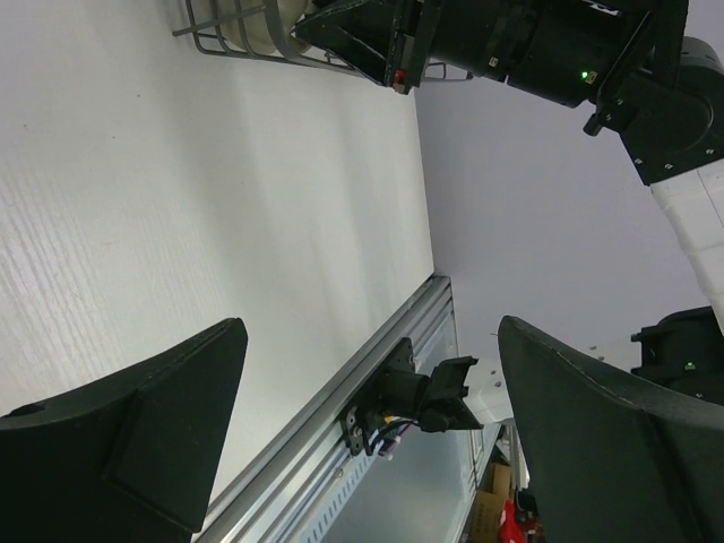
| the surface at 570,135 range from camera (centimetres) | 66.8 |
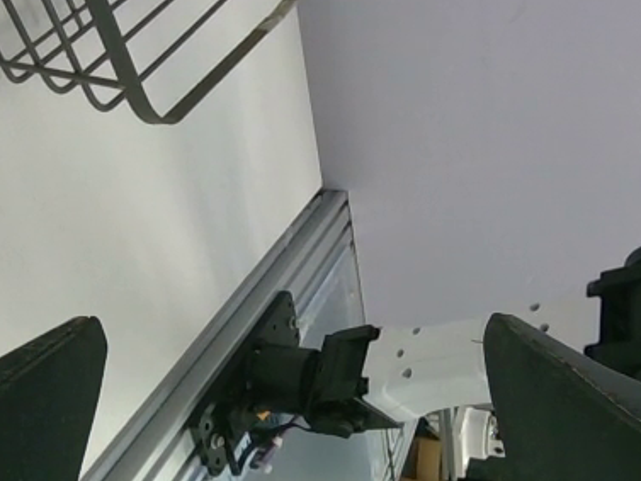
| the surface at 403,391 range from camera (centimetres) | 50.8 |
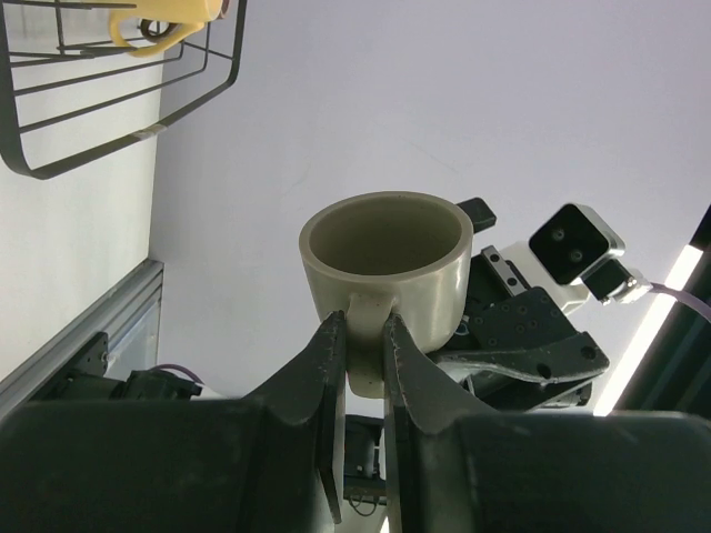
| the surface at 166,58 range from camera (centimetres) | 59.9 |
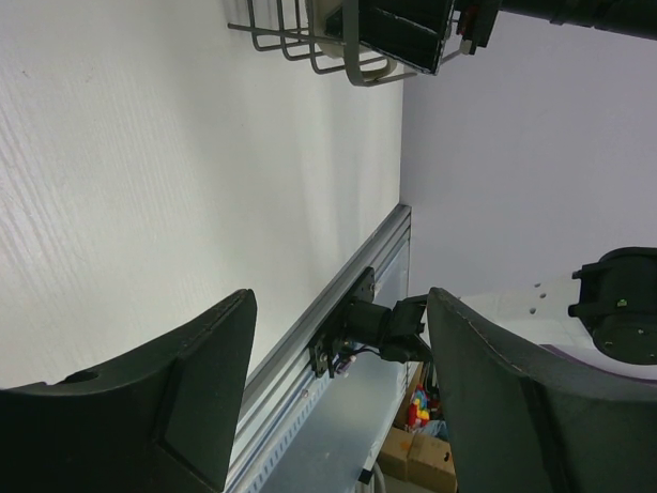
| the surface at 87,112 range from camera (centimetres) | 23.0 |
